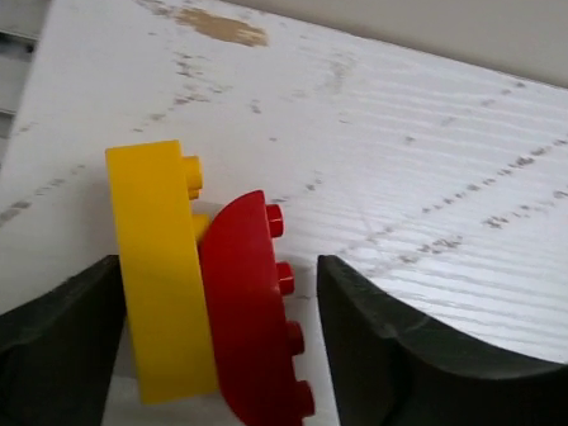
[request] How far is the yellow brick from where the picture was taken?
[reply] about 4.9 inches
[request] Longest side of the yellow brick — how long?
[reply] about 2.5 inches
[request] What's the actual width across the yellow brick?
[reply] about 0.8 inches
